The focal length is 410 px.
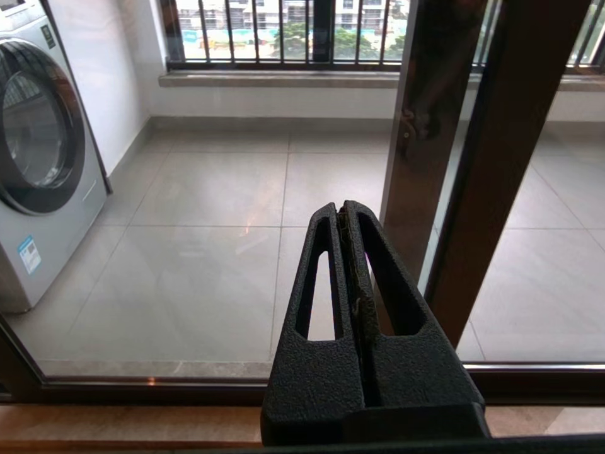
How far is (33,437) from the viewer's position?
0.974 metres

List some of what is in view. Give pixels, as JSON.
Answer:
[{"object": "floor track", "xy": [155, 385]}]

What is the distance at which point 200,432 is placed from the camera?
3.182 ft

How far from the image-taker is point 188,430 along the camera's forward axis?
0.976 metres

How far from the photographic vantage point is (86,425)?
99.3 cm
